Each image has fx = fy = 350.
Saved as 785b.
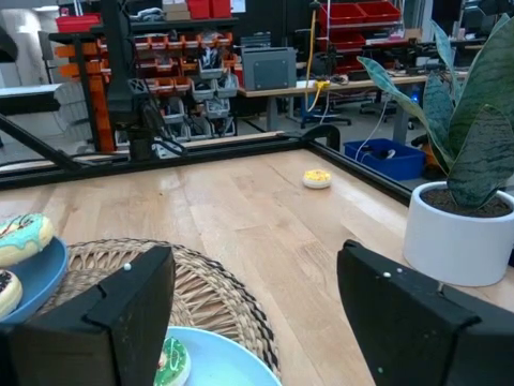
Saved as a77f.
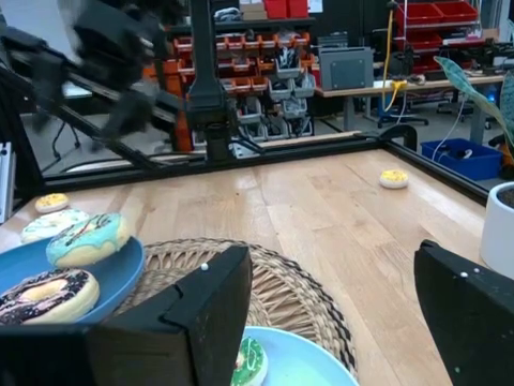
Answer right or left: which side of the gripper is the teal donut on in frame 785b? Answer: Left
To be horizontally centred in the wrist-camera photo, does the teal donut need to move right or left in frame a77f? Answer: Right
